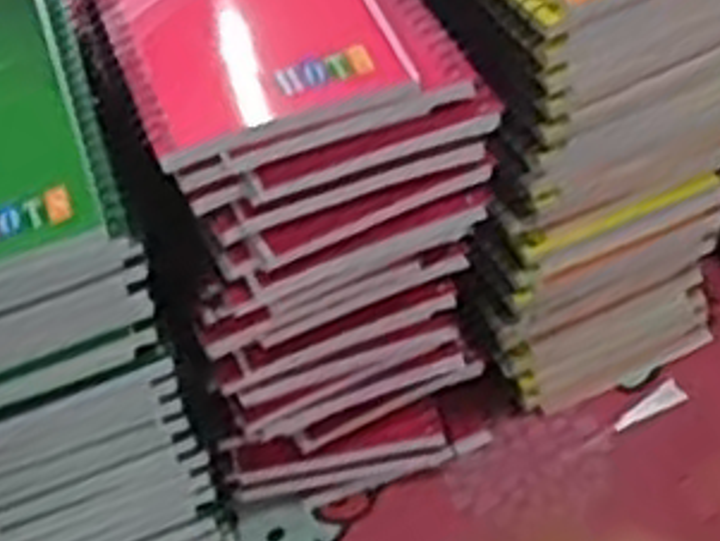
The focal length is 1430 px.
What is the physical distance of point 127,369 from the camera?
475 mm

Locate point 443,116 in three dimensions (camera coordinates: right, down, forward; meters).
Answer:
(0.026, -0.048, 0.444)

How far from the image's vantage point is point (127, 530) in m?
0.527

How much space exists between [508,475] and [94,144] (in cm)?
22.9

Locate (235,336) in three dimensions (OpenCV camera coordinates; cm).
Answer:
(-4.3, 2.3, 49.0)

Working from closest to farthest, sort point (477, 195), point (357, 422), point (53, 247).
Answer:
point (53, 247), point (477, 195), point (357, 422)

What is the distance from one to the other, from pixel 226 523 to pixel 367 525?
0.182 ft

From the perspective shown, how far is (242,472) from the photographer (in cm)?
55.6

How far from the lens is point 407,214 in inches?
18.32

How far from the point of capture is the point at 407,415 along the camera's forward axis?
559mm

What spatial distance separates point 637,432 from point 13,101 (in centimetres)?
28.3

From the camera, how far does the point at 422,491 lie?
22.49 inches

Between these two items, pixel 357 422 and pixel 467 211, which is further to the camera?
pixel 357 422

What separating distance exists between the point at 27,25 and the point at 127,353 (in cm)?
11.3

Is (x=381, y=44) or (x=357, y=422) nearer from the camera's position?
(x=381, y=44)

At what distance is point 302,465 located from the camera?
1.819 feet

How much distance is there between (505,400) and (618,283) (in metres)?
0.069

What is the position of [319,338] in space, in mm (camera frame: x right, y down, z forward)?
(-14, 24, 505)

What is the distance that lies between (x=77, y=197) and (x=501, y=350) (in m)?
0.206

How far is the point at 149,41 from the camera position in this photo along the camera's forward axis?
44.9 centimetres

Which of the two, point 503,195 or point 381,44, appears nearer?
point 381,44

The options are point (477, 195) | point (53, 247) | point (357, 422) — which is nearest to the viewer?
point (53, 247)

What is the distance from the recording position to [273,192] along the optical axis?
430mm
